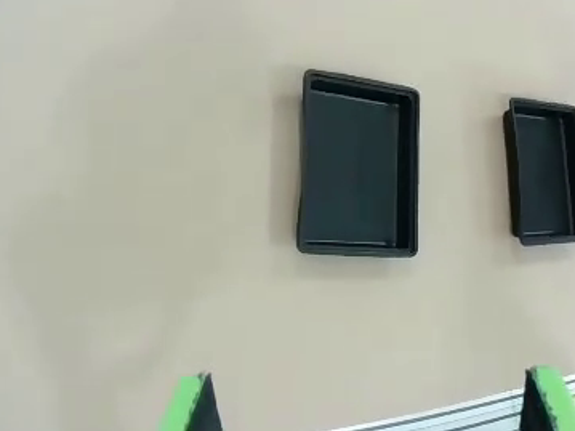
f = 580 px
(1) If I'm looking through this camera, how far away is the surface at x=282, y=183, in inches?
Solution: 23.4
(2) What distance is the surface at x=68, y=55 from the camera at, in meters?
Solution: 0.526
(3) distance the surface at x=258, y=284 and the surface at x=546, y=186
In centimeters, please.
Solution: 42.0
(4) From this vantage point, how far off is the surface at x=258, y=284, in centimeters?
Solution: 58.0
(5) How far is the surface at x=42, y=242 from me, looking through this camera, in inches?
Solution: 20.0
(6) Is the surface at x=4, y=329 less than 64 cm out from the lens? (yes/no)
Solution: Yes
